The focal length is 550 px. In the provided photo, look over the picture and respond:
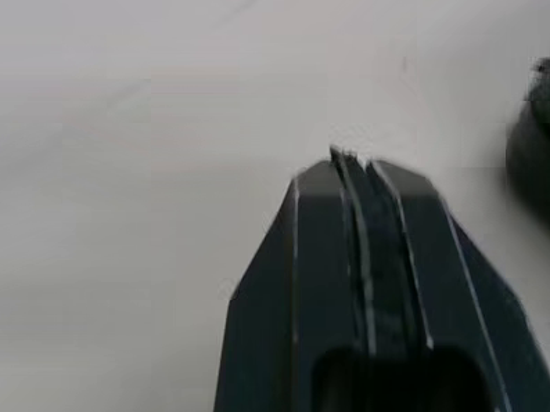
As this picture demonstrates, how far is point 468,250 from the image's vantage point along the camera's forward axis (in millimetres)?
63

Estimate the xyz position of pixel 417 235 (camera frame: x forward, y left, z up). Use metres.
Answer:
(0.064, -0.017, -0.004)

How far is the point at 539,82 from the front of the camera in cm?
12.6

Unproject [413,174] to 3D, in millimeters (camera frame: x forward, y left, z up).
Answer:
(77, -20, 5)

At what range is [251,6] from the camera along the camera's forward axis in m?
0.195

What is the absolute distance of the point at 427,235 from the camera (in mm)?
64

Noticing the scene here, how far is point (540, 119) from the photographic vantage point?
0.404ft

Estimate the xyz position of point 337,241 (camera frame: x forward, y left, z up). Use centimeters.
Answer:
(6.5, -0.8, -0.4)

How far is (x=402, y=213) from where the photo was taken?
0.220ft

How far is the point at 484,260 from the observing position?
0.205 feet

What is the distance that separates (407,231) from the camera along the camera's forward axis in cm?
6.5

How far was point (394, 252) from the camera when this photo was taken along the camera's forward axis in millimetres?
64
